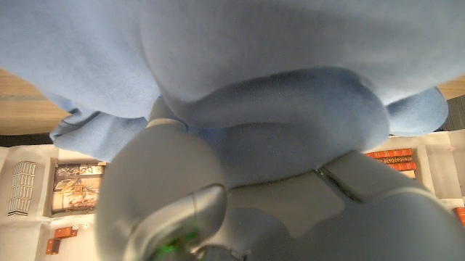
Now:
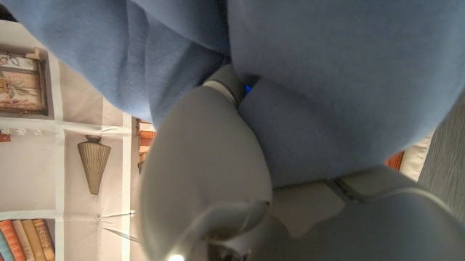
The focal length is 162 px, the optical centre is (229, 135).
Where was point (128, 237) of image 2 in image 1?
out of view
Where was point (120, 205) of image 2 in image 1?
out of view
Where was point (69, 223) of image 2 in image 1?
out of view
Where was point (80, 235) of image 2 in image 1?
out of view
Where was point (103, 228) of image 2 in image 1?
out of view
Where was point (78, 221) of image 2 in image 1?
out of view
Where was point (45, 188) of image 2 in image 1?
out of view
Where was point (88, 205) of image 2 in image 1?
out of view
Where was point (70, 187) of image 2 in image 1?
out of view
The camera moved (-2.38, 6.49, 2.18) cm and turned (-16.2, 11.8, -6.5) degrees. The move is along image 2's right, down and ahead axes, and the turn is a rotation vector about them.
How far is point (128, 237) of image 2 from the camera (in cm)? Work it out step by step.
Same point in image 1: out of view, so can't triangulate
Depth ≈ 43.4 cm
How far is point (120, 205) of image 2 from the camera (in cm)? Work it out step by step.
Same point in image 1: out of view, so can't triangulate
Depth ≈ 41.9 cm
